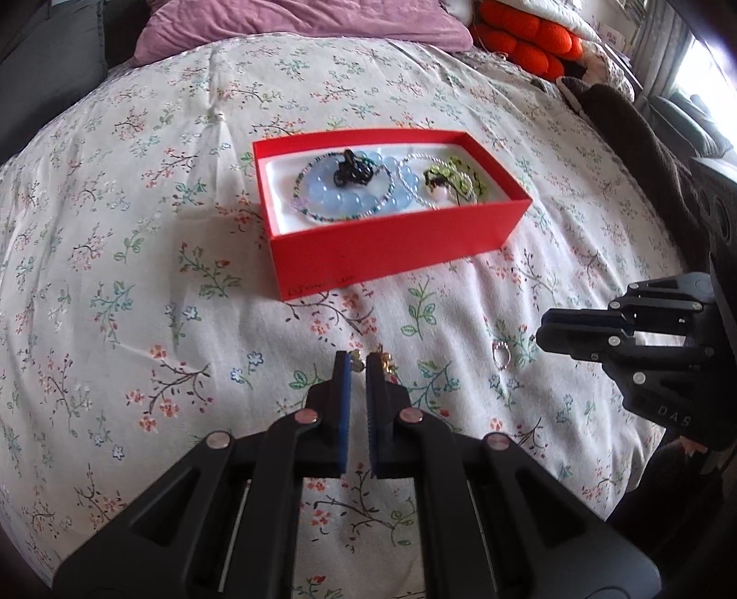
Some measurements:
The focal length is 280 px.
From this vantage point, how far off is the spot at (568,414) (cm)? Number only.
14.5

The spot at (314,315) to the spot at (582,224), how far (cm)? Number only.
32.1

What depth would a depth sensor at the camera report for the spot at (212,199) (cm)? Number only.
19.5

From where this photo was taken, how far away is the spot at (582,224) (cm)? Number only.
25.1

